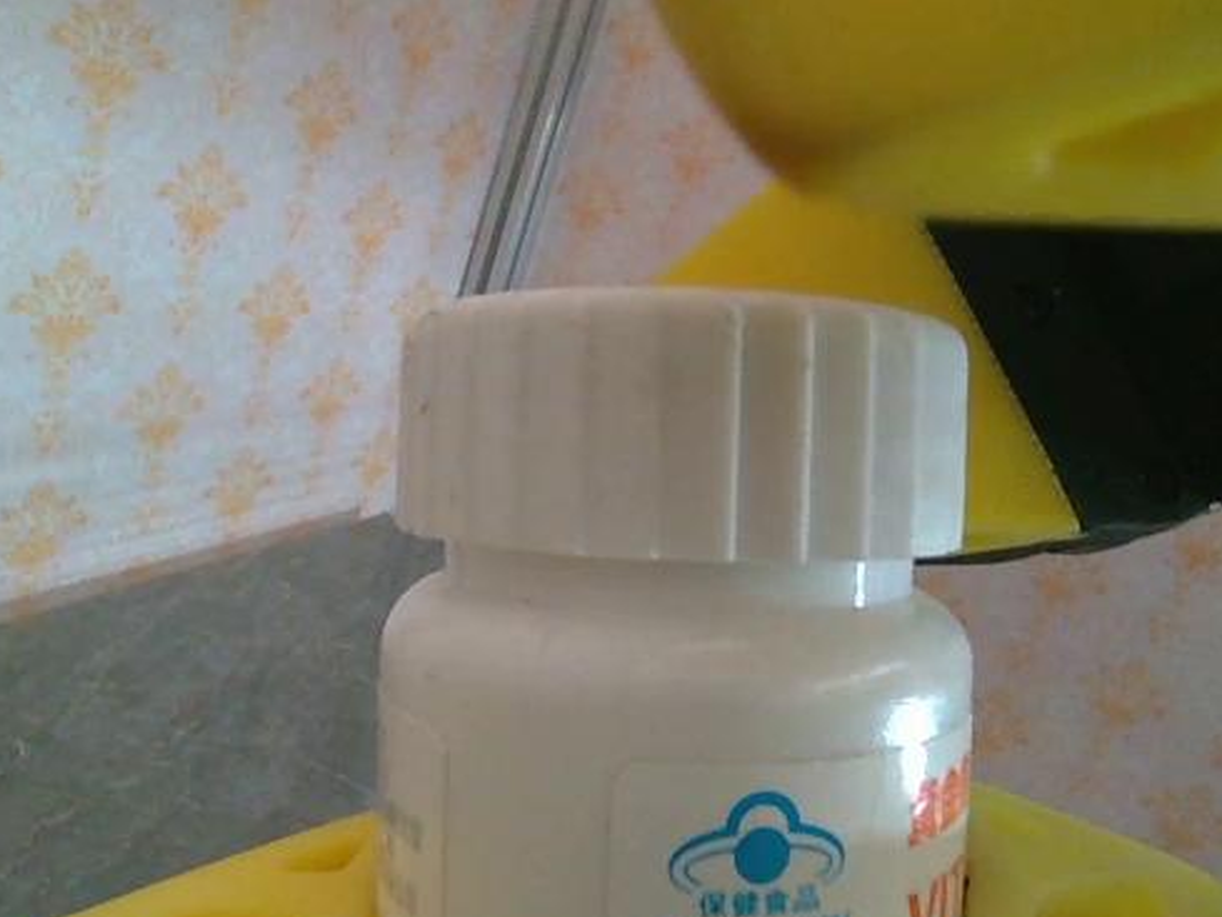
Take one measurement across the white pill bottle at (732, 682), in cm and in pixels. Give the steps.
Actual span ≈ 3.9 cm
Edge pixels: (381, 682), (970, 682)
Span in pixels = 970 − 381 = 589 px
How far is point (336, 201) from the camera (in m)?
0.624
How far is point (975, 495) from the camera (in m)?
0.112
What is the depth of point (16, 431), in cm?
48.8
